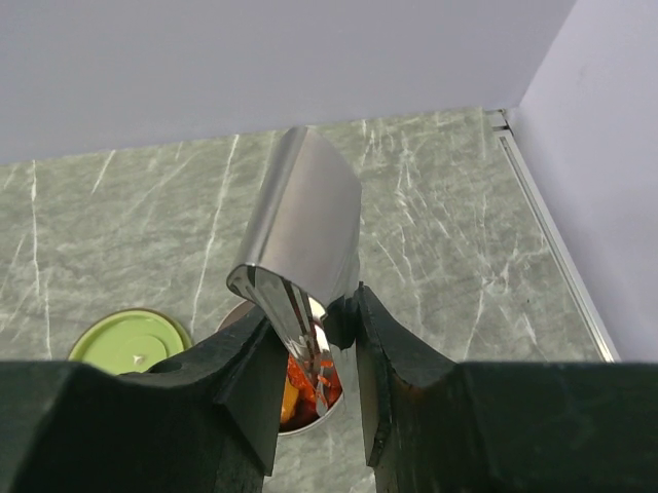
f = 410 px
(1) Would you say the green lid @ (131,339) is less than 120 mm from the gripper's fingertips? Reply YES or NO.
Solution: NO
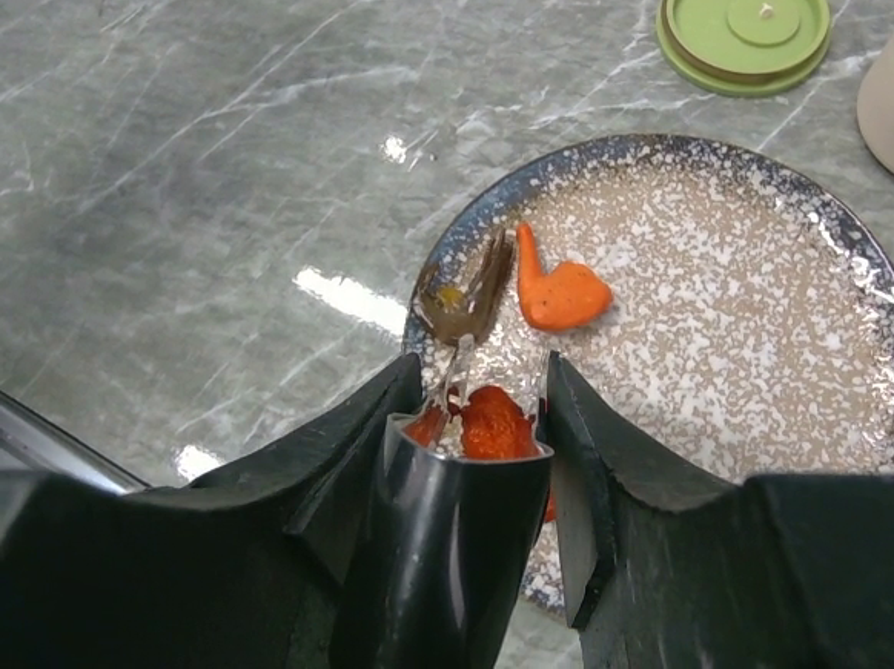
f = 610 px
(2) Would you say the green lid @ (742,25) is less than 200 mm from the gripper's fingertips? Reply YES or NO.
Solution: NO
